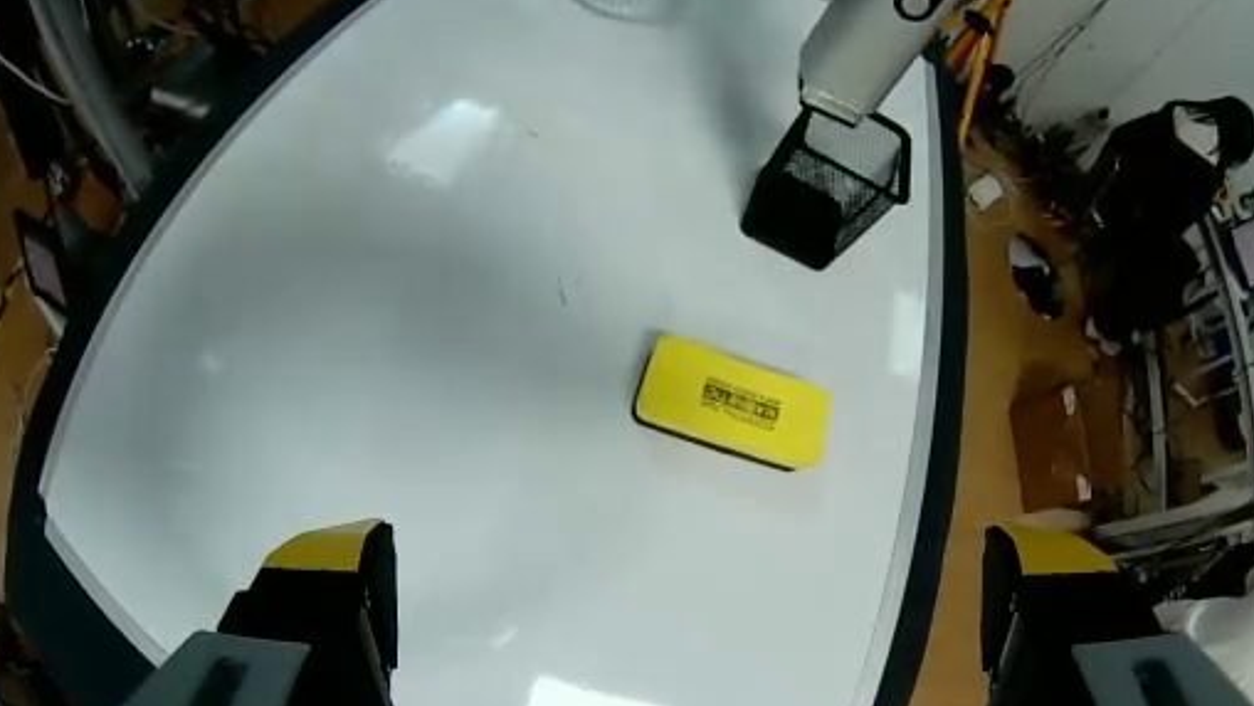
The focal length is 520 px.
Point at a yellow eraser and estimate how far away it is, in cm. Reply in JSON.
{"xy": [707, 396], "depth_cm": 28.2}
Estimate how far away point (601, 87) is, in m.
0.389
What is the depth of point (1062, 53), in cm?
181.3
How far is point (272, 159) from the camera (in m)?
0.279
